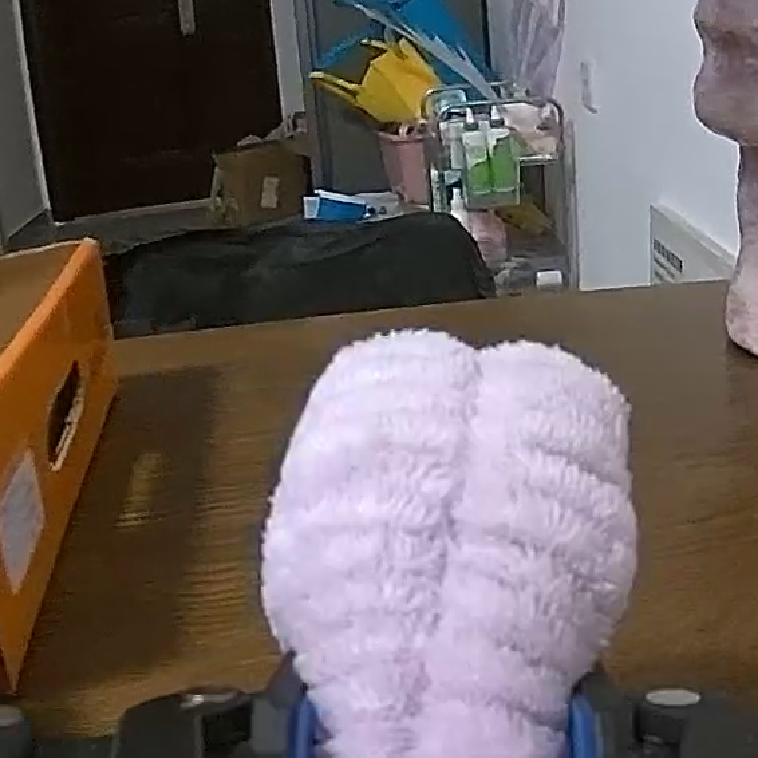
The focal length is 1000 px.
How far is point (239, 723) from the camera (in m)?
0.104
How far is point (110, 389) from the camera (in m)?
0.418
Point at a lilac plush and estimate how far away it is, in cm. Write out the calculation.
Pixel: (454, 564)
Edge pixels: (264, 616), (595, 664)
Size in pixels = sqrt((595 - 264)**2 + (664 - 616)**2) = 334 px
Real size ~ 4.2 cm
Distance = focal length * real size / size in pixels = 1000 * 4.2 / 334 = 12.6 cm
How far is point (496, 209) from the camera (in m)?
1.884
